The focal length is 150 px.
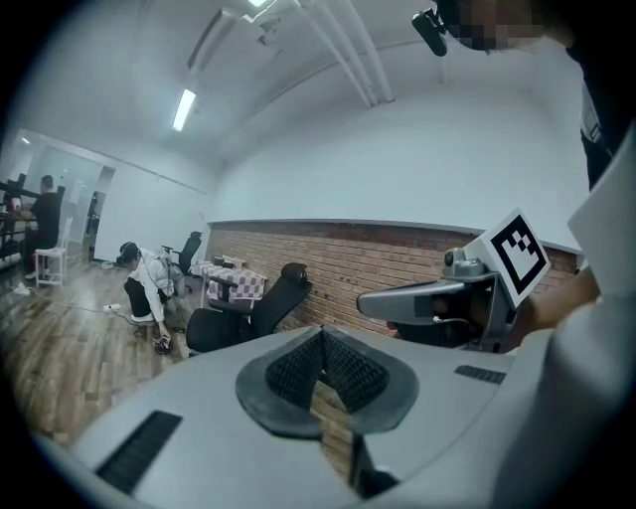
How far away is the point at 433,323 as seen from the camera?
10.6 centimetres

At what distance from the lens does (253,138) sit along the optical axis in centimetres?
241.9

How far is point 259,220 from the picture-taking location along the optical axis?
182.5 cm

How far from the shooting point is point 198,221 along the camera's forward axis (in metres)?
3.09

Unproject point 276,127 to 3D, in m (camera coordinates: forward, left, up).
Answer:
(2.114, 0.724, 2.150)

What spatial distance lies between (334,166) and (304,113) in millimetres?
1421

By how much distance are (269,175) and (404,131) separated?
1.68 meters

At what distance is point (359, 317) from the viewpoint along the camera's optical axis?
1076 millimetres

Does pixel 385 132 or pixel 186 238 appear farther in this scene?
pixel 186 238

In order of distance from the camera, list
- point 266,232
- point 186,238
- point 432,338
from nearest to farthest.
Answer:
point 432,338, point 266,232, point 186,238

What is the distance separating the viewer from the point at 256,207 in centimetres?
190.2

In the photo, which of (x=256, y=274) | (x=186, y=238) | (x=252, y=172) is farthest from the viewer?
(x=186, y=238)

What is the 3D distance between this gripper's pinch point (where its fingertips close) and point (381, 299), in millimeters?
61

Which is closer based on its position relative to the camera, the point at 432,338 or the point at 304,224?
the point at 432,338

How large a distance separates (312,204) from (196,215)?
11.166ft

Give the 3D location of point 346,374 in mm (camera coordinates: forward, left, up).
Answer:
(77, -17, -76)

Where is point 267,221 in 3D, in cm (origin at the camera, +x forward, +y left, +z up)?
(178.8, 62.9, 38.1)

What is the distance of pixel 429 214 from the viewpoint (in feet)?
2.65

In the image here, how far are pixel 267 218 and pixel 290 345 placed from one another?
1.79 metres

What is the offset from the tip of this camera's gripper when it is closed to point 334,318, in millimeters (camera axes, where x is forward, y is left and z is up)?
(1073, -122, -501)

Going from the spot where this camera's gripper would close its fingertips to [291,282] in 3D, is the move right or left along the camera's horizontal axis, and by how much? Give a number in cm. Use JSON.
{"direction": "left", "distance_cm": 23.1}

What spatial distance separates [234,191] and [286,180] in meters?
1.54

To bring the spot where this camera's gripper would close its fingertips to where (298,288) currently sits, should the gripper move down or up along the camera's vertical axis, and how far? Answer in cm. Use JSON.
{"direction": "down", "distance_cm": 22.7}

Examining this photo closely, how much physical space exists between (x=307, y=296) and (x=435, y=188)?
4.383 ft

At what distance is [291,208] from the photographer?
1503 mm

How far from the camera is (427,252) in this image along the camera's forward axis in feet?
2.94
